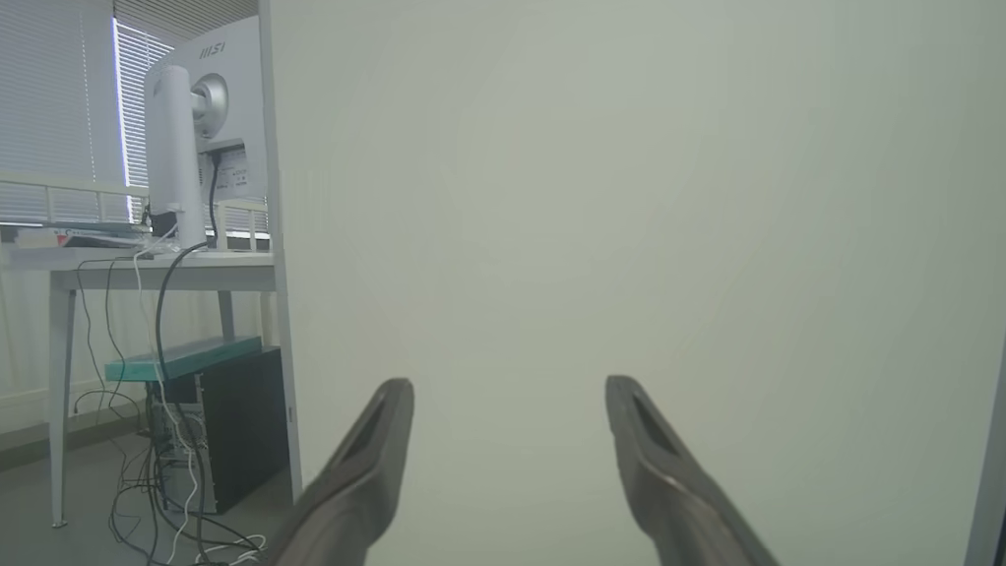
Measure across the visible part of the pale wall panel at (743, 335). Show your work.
Real size ≈ 95.8 cm
Opposite edges: (292, 335), (1002, 335)
Apparent size = 1002 − 292 = 710 px
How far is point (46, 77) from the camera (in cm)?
203.8
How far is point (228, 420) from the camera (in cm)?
157.0
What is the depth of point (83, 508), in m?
1.561
